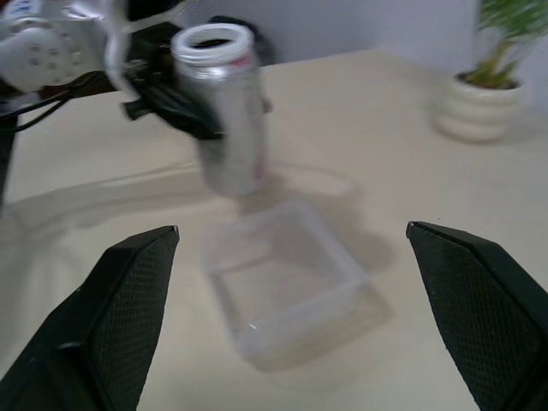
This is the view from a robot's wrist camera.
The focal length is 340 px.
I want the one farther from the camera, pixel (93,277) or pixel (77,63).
Pixel (77,63).
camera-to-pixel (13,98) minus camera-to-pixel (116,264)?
The gap is 23.3 cm.
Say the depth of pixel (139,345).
Maybe 7.2 cm.
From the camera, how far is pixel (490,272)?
6.7 cm, roughly.
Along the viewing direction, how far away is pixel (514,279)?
6.4 cm.
